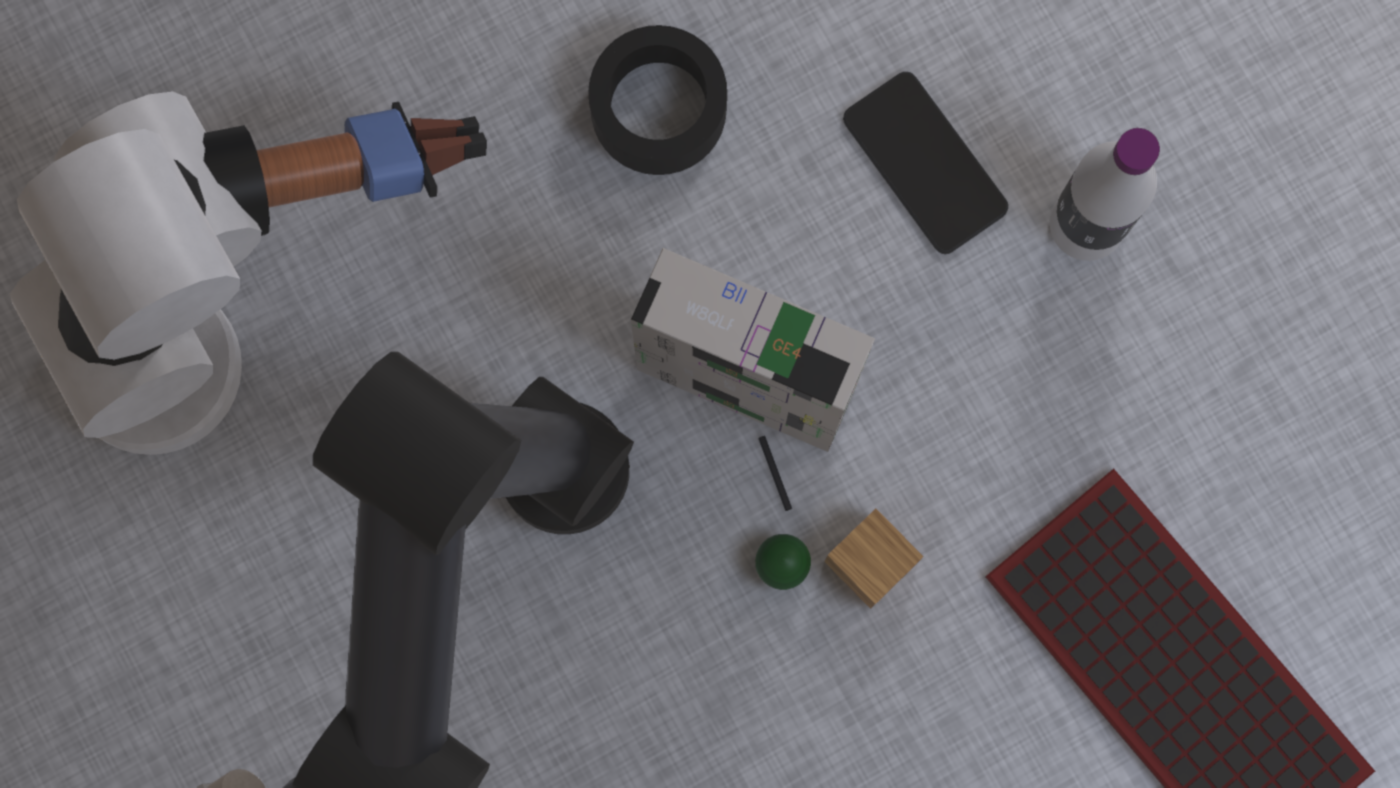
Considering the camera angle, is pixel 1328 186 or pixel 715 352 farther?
pixel 1328 186

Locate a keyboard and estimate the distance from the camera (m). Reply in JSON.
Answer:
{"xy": [1168, 653], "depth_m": 1.916}

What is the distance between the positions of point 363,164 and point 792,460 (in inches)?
16.04

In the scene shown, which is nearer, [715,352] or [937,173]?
[715,352]

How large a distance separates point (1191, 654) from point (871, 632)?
9.58 inches

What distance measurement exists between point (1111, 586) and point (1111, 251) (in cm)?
26.3

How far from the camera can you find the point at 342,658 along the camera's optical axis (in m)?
1.931

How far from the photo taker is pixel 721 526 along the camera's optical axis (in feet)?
6.390

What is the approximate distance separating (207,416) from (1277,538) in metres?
0.829

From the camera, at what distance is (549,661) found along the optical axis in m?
1.931

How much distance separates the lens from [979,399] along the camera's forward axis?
196.4 centimetres

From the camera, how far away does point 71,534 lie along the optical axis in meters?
1.945

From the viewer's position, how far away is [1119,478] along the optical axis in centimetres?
194.0

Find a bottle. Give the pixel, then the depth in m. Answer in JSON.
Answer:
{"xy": [1106, 196], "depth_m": 1.824}

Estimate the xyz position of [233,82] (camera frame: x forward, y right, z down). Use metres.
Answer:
(2.004, -0.371, -0.248)

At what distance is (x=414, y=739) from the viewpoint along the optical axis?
4.589 feet

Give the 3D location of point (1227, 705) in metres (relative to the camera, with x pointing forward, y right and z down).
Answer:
(1.910, 0.400, 0.236)

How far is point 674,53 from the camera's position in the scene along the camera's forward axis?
1.974 meters
